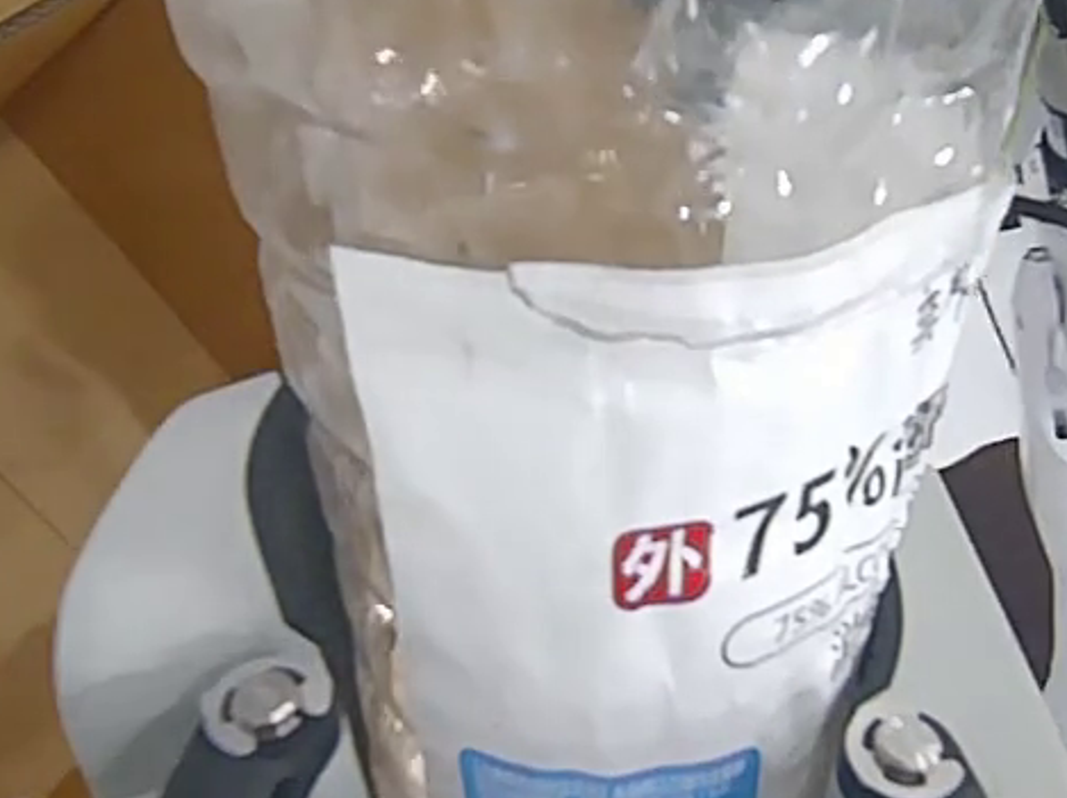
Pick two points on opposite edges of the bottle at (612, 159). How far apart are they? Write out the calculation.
True span ≈ 5.7 cm
Opposite edges: (258, 247), (1029, 57)
Span in pixels = √((1029 − 258)² + (247 − 57)²) = 794 px
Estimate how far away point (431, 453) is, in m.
0.078
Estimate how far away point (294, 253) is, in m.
0.078
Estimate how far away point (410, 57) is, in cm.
6.6
